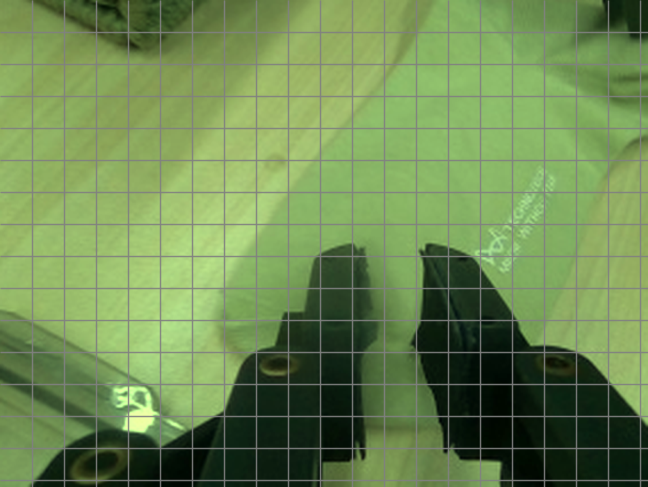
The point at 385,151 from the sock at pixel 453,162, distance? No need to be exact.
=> ~2 centimeters
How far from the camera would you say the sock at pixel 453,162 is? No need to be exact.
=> ~15 centimeters
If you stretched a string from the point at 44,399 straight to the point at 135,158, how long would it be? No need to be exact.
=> ~6 centimeters
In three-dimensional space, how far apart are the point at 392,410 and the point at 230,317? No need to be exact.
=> ~4 centimeters
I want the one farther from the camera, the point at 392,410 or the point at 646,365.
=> the point at 646,365
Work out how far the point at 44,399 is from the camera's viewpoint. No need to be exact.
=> ~10 centimeters
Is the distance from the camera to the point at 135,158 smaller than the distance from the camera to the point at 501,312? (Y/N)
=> N
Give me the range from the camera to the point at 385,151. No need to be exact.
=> ~14 centimeters
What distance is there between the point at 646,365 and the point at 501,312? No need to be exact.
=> ~8 centimeters
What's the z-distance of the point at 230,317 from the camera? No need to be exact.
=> ~12 centimeters
